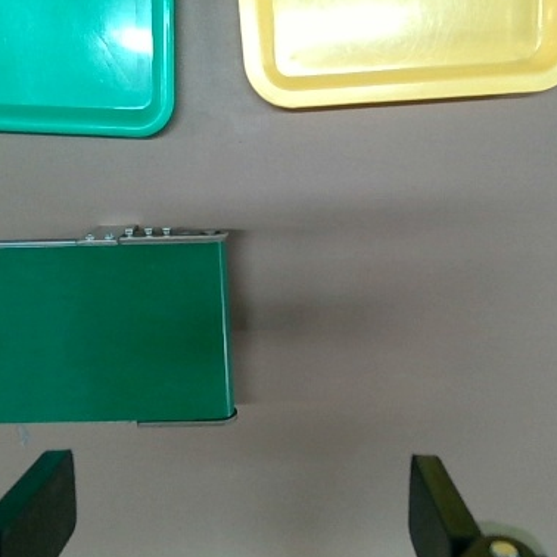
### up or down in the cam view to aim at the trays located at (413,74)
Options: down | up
up

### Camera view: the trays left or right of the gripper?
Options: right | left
right

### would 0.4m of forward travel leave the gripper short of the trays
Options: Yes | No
No

